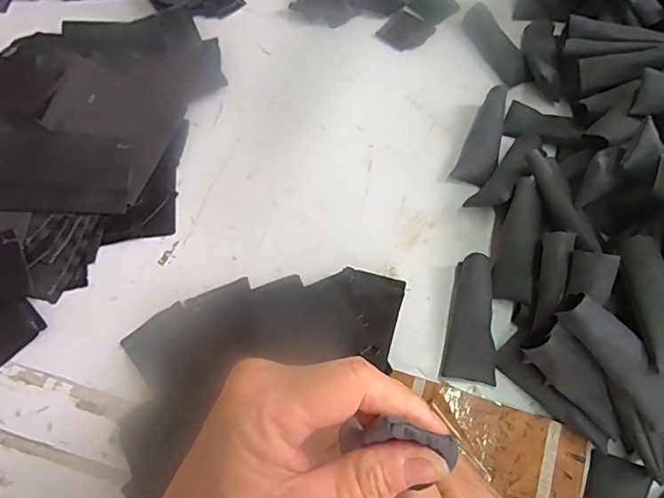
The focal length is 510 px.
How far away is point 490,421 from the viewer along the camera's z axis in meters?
0.374

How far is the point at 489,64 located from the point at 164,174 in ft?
1.178

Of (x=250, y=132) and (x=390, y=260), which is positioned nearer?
(x=390, y=260)

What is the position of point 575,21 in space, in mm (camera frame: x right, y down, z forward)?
(242, -224, 495)

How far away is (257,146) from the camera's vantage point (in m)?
0.517

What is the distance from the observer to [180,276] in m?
0.448

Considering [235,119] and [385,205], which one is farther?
[235,119]

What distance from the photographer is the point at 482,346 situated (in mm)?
393

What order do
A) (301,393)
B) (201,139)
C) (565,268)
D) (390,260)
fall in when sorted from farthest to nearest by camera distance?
1. (201,139)
2. (390,260)
3. (565,268)
4. (301,393)

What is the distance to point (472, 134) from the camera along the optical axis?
0.503 m

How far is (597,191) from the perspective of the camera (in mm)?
399

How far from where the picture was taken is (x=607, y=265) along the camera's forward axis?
35.3cm

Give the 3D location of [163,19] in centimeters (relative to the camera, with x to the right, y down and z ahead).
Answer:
(-17.8, -24.4, 56.9)

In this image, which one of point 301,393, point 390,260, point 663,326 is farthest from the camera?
point 390,260

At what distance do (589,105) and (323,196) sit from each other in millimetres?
265

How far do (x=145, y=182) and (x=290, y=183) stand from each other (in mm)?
129

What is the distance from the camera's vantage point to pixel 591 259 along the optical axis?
0.357 m

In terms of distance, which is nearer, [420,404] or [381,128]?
[420,404]

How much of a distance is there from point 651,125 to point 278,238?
0.321m

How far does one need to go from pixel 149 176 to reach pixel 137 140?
41mm

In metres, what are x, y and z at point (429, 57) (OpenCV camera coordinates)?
(0.110, -0.214, 0.570)

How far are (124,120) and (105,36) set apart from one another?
0.381 ft

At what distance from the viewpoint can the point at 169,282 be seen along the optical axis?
17.56 inches
